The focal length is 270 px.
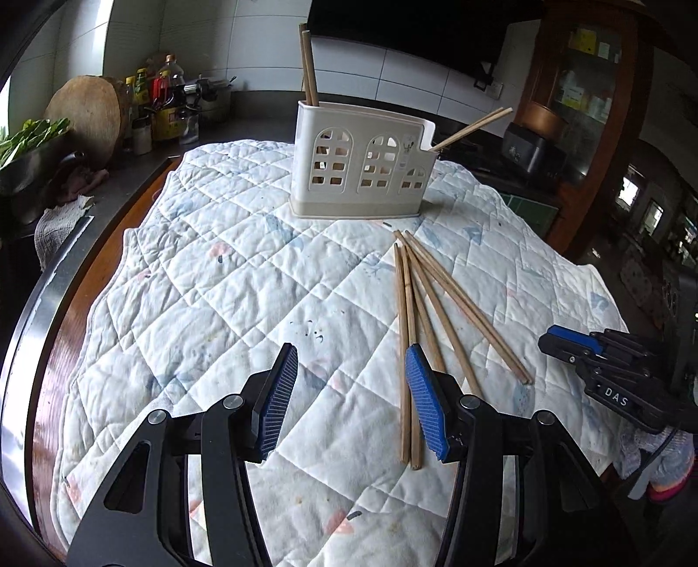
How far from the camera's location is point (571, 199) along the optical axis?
916 mm

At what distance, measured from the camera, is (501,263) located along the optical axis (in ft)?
1.14

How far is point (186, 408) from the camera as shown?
0.14 metres

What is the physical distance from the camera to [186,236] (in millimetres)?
271

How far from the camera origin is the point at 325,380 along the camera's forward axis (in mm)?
184

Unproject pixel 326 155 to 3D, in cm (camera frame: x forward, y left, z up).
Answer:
(28.1, 2.9, 14.4)

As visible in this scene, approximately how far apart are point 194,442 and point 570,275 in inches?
20.69

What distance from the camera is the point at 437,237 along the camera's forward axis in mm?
358

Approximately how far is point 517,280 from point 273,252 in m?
0.32

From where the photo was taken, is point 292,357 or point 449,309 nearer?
point 292,357

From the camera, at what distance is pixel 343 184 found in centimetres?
31.5

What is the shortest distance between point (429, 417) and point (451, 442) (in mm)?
17

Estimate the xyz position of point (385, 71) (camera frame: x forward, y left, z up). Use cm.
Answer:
(90.1, -14.7, 91.5)

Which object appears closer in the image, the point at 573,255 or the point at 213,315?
the point at 213,315

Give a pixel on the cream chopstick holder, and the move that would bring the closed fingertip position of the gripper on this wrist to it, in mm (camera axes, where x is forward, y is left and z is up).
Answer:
[362,170], offset (176, -13, 170)

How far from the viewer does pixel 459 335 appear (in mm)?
234

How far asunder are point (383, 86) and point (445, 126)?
0.38 m

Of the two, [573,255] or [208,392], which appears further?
[573,255]
